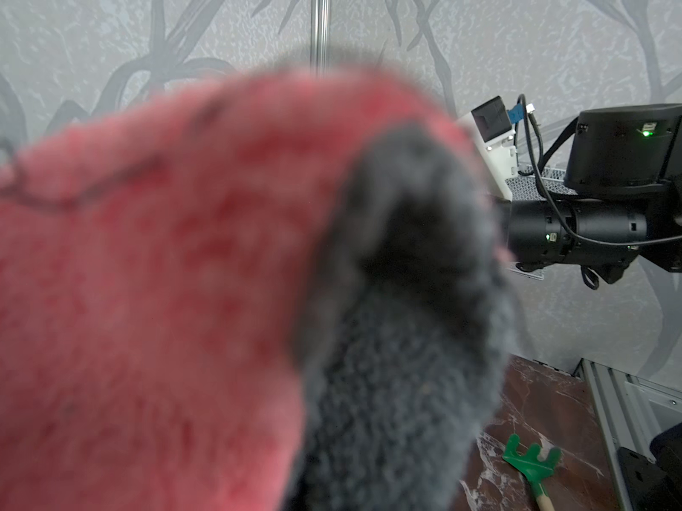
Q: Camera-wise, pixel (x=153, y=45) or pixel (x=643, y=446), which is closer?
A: pixel (x=153, y=45)
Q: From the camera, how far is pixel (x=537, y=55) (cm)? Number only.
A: 57.8
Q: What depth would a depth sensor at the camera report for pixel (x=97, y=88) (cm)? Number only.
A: 35.0
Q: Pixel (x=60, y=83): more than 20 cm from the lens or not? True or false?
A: True.
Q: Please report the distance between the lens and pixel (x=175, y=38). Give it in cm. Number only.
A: 41.8
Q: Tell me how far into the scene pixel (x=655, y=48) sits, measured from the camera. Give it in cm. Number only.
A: 51.4
